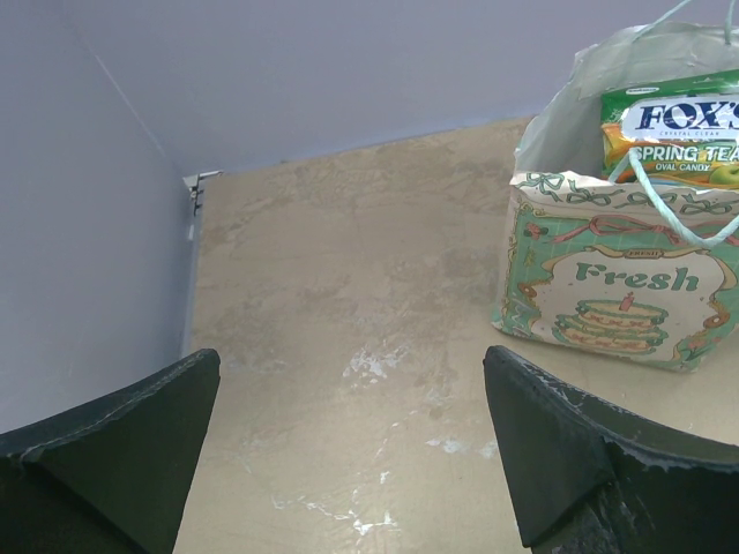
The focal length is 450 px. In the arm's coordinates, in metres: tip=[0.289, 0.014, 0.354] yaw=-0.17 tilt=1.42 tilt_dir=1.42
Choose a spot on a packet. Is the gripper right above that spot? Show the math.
Packet: pixel (676, 127)
Going straight down, the gripper lands at: (414, 499)
Error right in the image ≈ 0.230 m
Error up in the image ≈ 0.226 m
Image right, in the arm's axes = (cos(yaw), sin(yaw)) = (cos(-0.17), sin(-0.17)) = (0.986, -0.169)
Image up, in the arm's axes = (-sin(yaw), cos(yaw)) = (0.169, 0.986)
Move = error right × image right + error up × image up = 0.230 × (0.986, -0.169) + 0.226 × (0.169, 0.986) = (0.265, 0.184) m
Goal = tip + move = (0.289, 0.014) + (0.265, 0.184) = (0.554, 0.198) m
Distance to move = √(0.265² + 0.184²) = 0.323 m
Lined up (within 0.02 m)? 0.323 ≥ 0.02, so no
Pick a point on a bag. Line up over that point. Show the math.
Bag: pixel (612, 294)
Going straight down, the gripper lands at: (414, 499)
Error right in the image ≈ 0.173 m
Error up in the image ≈ 0.124 m
Image right, in the arm's axes = (cos(yaw), sin(yaw)) = (cos(-0.17), sin(-0.17)) = (0.986, -0.169)
Image up, in the arm's axes = (-sin(yaw), cos(yaw)) = (0.169, 0.986)
Move = error right × image right + error up × image up = 0.173 × (0.986, -0.169) + 0.124 × (0.169, 0.986) = (0.192, 0.093) m
Goal = tip + move = (0.289, 0.014) + (0.192, 0.093) = (0.481, 0.107) m
Distance to move = √(0.192² + 0.093²) = 0.213 m
Lined up to begin with (within 0.02 m)? 0.213 ≥ 0.02, so no
